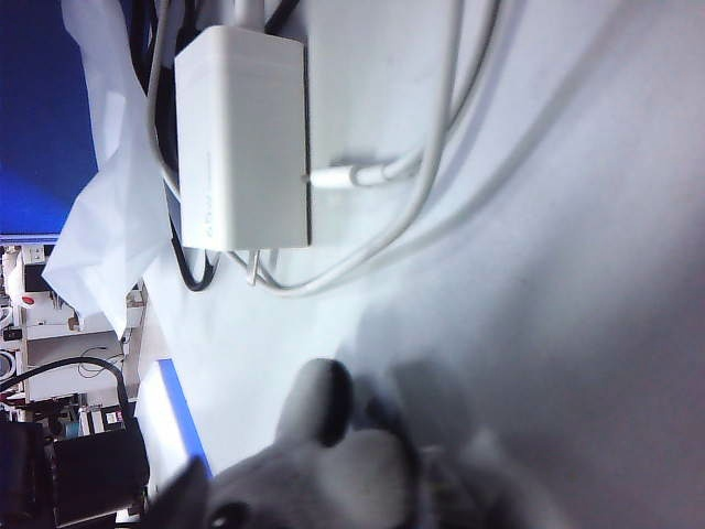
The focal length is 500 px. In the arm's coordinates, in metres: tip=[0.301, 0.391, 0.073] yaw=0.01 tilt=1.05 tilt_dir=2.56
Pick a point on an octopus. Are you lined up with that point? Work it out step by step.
Octopus: pixel (353, 468)
Going straight down, the gripper lands at: (461, 419)
Error right in the image ≈ -0.005 m
Error up in the image ≈ -0.008 m
Image right, in the arm's axes = (cos(yaw), sin(yaw)) = (cos(0.01), sin(0.01)) = (1.000, 0.010)
Image up, in the arm's axes = (-sin(yaw), cos(yaw)) = (-0.010, 1.000)
Move = error right × image right + error up × image up = -0.005 × (1.000, 0.010) + (-0.008) × (-0.010, 1.000) = (-0.005, -0.008) m
Goal = tip + move = (0.301, 0.391) + (-0.005, -0.008) = (0.296, 0.383) m
Distance to move = √((-0.005)² + (-0.008)²) = 0.009 m
Lined up (within 0.02 m)? 0.009 < 0.02, so yes
